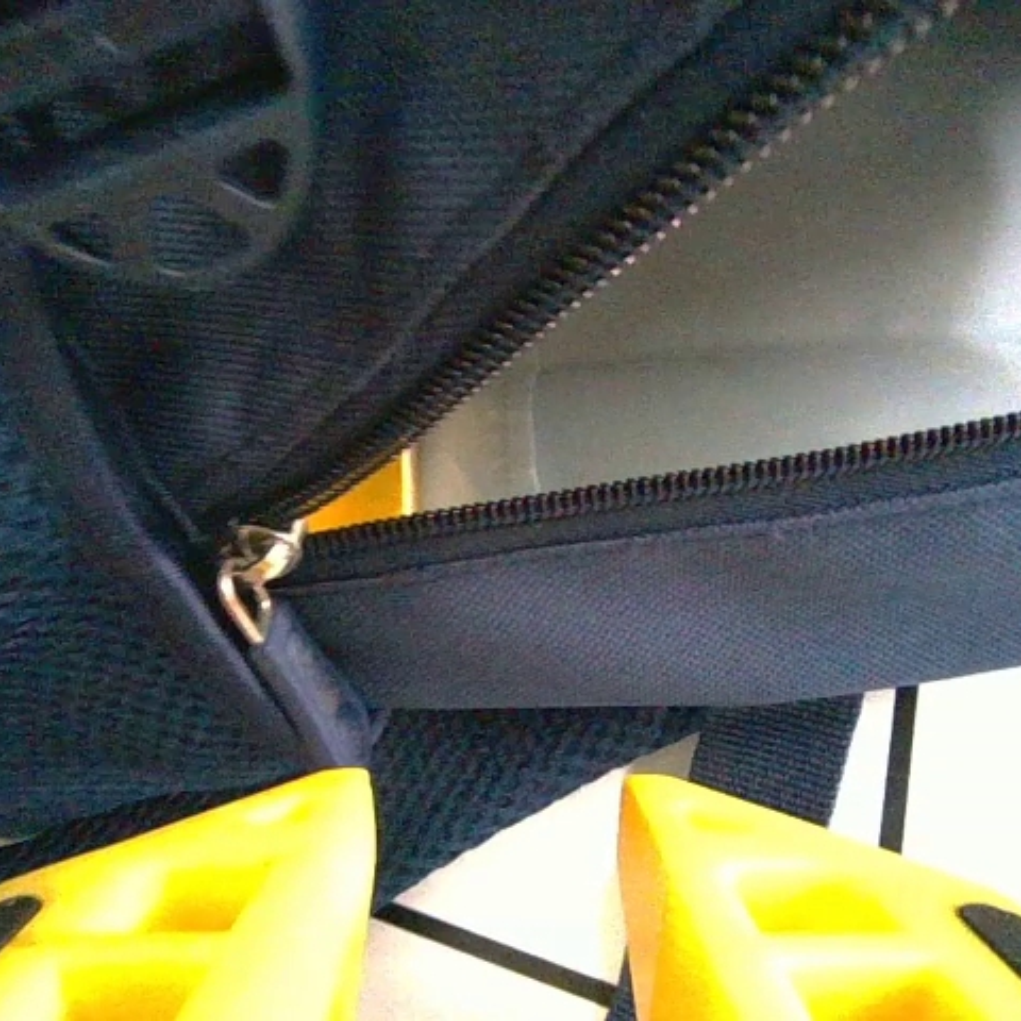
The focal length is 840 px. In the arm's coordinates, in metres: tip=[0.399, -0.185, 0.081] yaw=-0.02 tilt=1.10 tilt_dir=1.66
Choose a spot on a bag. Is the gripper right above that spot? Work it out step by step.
Bag: at (73, 171)
Where the gripper would land: (579, 936)
Offset right in the image ≈ -0.023 m
Offset up in the image ≈ 0.038 m
Image right, in the arm's axes = (cos(yaw), sin(yaw)) = (cos(-0.02), sin(-0.02)) = (1.000, -0.020)
Image up, in the arm's axes = (-sin(yaw), cos(yaw)) = (0.020, 1.000)
Move = offset right · image right + offset up · image up = -0.023 · (1.000, -0.020) + 0.038 · (0.020, 1.000) = (-0.022, 0.038) m
Target = tip + move = (0.399, -0.185) + (-0.022, 0.038) = (0.377, -0.147) m
Distance to move = √((-0.022)² + 0.038²) = 0.044 m
Lined up (within 0.02 m)? 0.044 ≥ 0.02, so no
